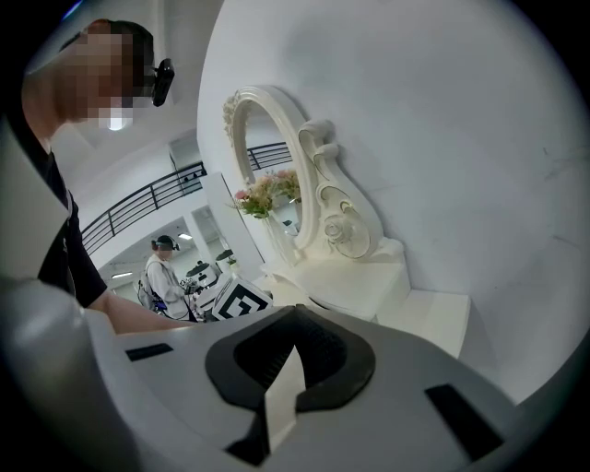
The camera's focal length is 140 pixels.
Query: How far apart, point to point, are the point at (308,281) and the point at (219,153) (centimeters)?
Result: The Euclidean distance from the point at (308,281) to the point at (219,153) measures 140.1 centimeters.
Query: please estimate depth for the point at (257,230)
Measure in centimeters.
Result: The camera's distance to the point at (257,230) comes out to 116.9 centimeters.
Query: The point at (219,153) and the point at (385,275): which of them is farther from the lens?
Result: Between the point at (219,153) and the point at (385,275), the greater distance from the camera belongs to the point at (219,153).
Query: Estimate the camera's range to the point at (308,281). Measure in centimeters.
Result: Measured from the camera, the point at (308,281) is 35.3 centimeters away.
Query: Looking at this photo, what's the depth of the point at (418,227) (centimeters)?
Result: The point at (418,227) appears at a camera distance of 20.4 centimeters.
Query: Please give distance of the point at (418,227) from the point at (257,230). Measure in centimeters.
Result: The distance separating the point at (418,227) and the point at (257,230) is roughly 111.2 centimeters.
